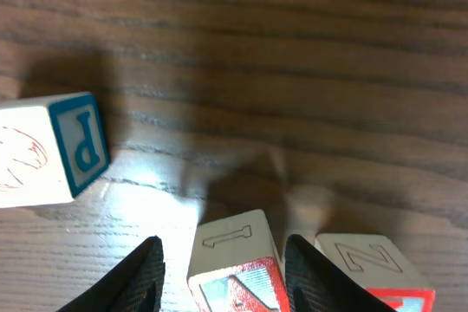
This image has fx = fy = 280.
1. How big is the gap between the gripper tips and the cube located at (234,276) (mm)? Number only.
8
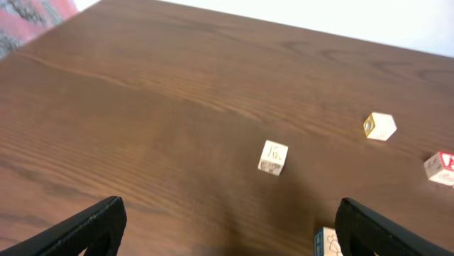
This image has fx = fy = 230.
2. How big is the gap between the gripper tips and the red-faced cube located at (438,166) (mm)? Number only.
356
